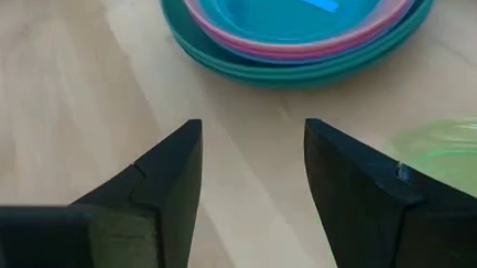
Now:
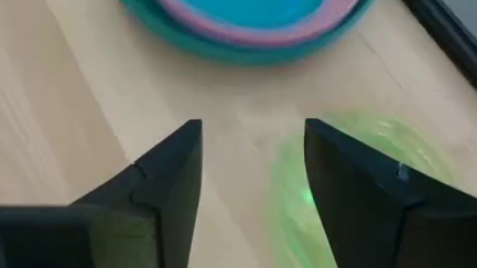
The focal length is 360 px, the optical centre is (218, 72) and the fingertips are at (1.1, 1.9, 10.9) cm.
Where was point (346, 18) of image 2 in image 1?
[408, 12]
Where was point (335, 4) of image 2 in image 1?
[390, 1]
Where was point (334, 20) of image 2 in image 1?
[392, 13]
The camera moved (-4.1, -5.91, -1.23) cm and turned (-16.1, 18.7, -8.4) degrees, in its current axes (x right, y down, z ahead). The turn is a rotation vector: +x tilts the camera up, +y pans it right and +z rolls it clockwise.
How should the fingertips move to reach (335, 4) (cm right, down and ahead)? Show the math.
Match in image 1: (390, 1)
Lens distortion: small
Corrected for the turn = (390, 1) rotated by (16.1, -18.7, 8.4) degrees = (285, -82)
Parallax in y = -82 - 4 = -86 px
Pixels from centre = -82 - 72 = -154 px
Depth = (focal length * move down - pixels from centre * move ahead) / parallax = (360 * (-5.91) - (-154) * (-1.23)) / (-86) = (-2127.6 - 189.42) / (-86) = -2317.02 / (-86) = 26.9 cm
Right of the camera = (x - centre x) * depth / focal length = (335 - 218) * 26.9 / 360 = 8.7 cm
Down from the camera = (y - centre y) * depth / focal length = (4 - 72) * 26.9 / 360 = -5.1 cm
From the fingertips = (right, down, depth) - fingertips = (8.7, -5.1, 26.9) - (1.1, 1.9, 10.9) = (7.6, -7.0, 16.0) cm
Would closing now pinch that exact spot? no
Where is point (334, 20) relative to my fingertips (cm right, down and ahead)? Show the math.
Match in image 1: (392, 13)
Lens distortion: small
Corrected for the turn = (392, 13) rotated by (16.1, -18.7, 8.4) degrees = (284, -69)
Parallax in y = -69 - 20 = -89 px
Pixels from centre = -69 - 72 = -141 px
Depth = (focal length * move down - pixels from centre * move ahead) / parallax = (360 * (-5.91) - (-141) * (-1.23)) / (-89) = (-2127.6 - 173.43) / (-89) = -2301.03 / (-89) = 25.9 cm
Right of the camera = (x - centre x) * depth / focal length = (334 - 218) * 25.9 / 360 = 8.3 cm
Down from the camera = (y - centre y) * depth / focal length = (20 - 72) * 25.9 / 360 = -3.7 cm
From the fingertips = (right, down, depth) - fingertips = (8.3, -3.7, 25.9) - (1.1, 1.9, 10.9) = (7.2, -5.6, 15.0) cm
Would closing now pinch that exact spot? no
